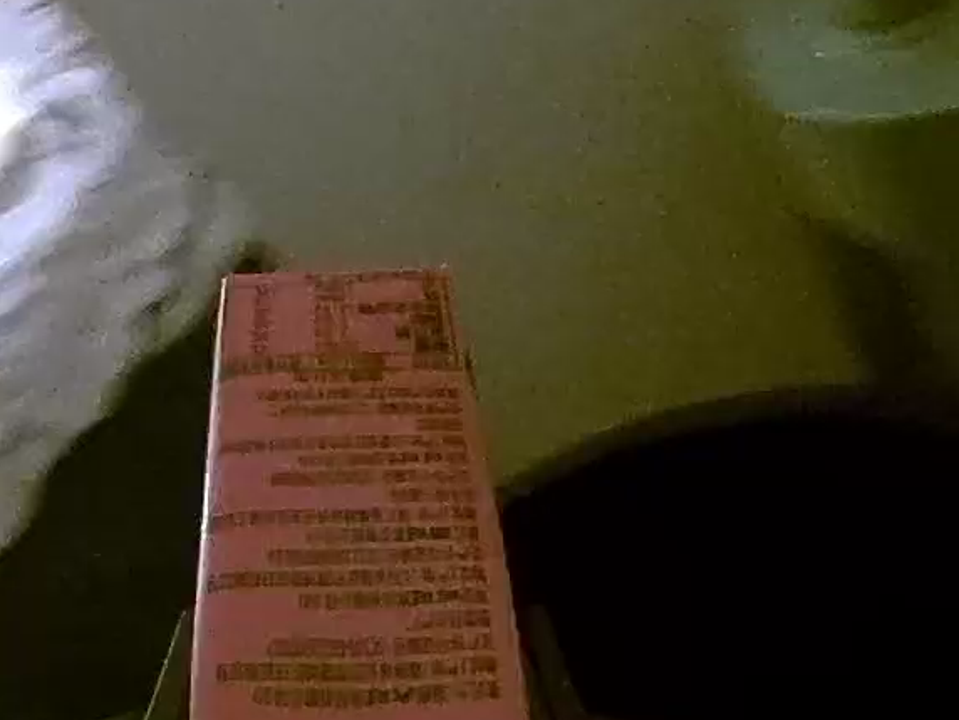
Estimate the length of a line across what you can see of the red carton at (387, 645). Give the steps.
Real size ≈ 2.9 cm
Endpoints: (193, 645), (520, 645)
Apparent size = 520 - 193 = 327 px
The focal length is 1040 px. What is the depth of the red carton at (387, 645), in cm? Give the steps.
Depth = focal length × real size / apparent size = 1040 × 2.9 / 327 = 9.2 cm
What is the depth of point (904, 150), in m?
0.240
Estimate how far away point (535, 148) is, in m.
0.481
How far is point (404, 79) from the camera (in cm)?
47.6
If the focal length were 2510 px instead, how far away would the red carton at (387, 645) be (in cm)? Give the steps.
Depth = focal length × real size / apparent size = 2510 × 2.9 / 327 = 22.3 cm
